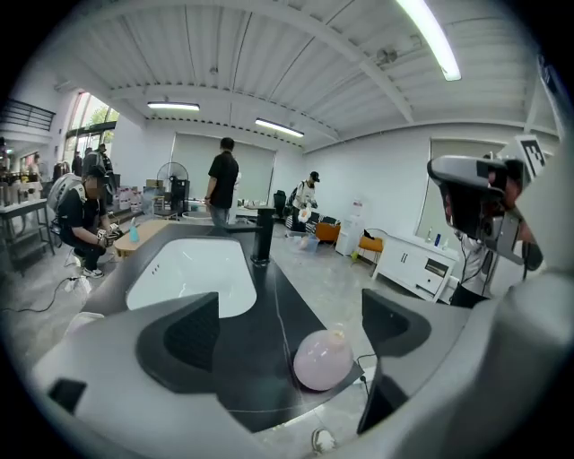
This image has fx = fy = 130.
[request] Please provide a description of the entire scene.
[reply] A gripper is positioned over a black counter with a white basin, a black faucet and a rounded pale pink object on it. Behind the counter is a bright room with white walls and a white ceiling, where several people in dark clothing are standing or crouching. A standing fan, a white cabinet and various pieces of equipment are also visible.
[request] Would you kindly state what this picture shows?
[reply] The picture shows a wide-angle view past a gripper's jaws of a black counter with a white basin and a pale pink object, in a room where several people are present.
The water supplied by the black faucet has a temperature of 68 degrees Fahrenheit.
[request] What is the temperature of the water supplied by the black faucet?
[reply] The water supplied by the black faucet has a temperature of 68 degrees Fahrenheit.
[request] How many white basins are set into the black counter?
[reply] There is one white basin in the black counter.
[request] The point at (x=282, y=224) closer than 6.1 feet to the lens? Write 1 for yes and 0 for no.
[reply] 0
